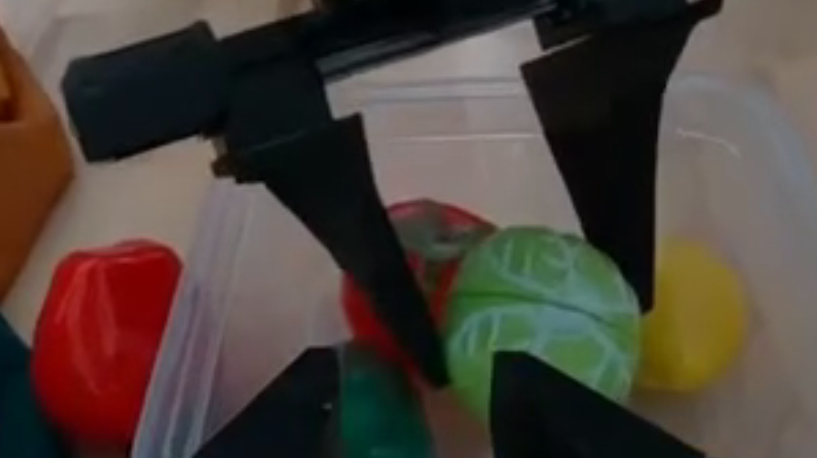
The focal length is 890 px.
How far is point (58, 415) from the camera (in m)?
0.260
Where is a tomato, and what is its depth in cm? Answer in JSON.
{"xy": [437, 231], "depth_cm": 26.1}
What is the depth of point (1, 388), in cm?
27.0
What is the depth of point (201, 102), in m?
0.183
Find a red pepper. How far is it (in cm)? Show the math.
Pixel: (108, 300)
Edges: (69, 434), (125, 242)
Size in pixels = √((125 − 69)² + (434 − 242)²) = 200 px
Real size ≈ 5.8 cm
Distance = focal length × real size / size in pixels = 890 × 5.8 / 200 = 25.8 cm
